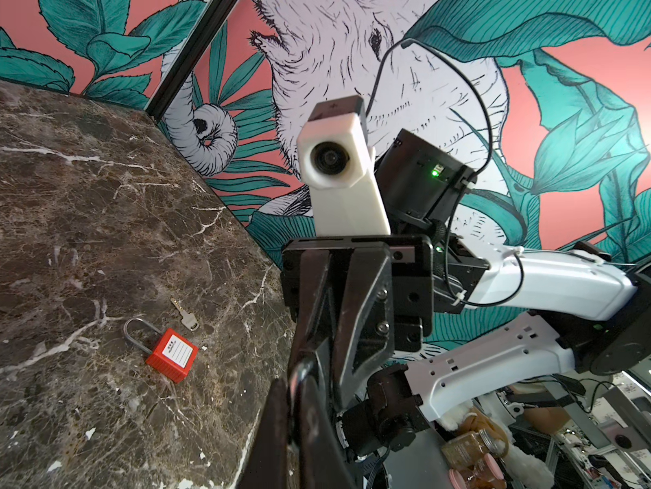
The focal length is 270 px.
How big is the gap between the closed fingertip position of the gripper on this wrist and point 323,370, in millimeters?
23

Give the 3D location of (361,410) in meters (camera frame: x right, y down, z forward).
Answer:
(0.052, 0.240, 0.444)

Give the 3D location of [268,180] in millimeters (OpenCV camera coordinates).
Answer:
(-155, -158, 700)

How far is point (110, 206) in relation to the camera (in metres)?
0.370

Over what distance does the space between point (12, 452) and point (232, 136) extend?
2.129 ft

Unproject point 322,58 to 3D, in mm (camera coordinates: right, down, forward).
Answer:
(-10, -396, 613)

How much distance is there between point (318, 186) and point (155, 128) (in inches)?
25.22

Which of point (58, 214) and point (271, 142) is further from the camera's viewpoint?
point (271, 142)

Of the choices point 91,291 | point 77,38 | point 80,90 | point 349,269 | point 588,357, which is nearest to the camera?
point 349,269

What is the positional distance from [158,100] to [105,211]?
0.444 meters

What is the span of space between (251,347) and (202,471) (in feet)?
0.560

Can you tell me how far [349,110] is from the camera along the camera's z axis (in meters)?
0.148

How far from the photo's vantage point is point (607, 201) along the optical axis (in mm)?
627

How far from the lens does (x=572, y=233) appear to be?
0.652m

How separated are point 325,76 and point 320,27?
95 mm

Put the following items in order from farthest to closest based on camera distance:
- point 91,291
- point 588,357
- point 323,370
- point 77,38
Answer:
1. point 77,38
2. point 588,357
3. point 91,291
4. point 323,370

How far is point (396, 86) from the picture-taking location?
24.00 inches

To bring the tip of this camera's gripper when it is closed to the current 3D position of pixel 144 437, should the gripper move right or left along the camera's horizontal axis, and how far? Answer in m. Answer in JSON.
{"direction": "left", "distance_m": 0.162}

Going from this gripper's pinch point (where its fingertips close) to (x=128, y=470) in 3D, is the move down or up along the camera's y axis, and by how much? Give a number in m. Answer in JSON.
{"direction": "down", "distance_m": 0.137}

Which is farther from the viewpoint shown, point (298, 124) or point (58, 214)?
point (298, 124)

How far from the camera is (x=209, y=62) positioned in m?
0.640

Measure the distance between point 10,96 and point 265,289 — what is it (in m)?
0.492

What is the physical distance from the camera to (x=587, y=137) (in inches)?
23.51

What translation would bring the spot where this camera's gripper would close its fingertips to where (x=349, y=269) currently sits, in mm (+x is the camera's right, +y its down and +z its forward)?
(25, -35, 65)

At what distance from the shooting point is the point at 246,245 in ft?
2.003

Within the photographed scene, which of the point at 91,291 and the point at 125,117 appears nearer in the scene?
the point at 91,291

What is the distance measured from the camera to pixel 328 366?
12.0 cm
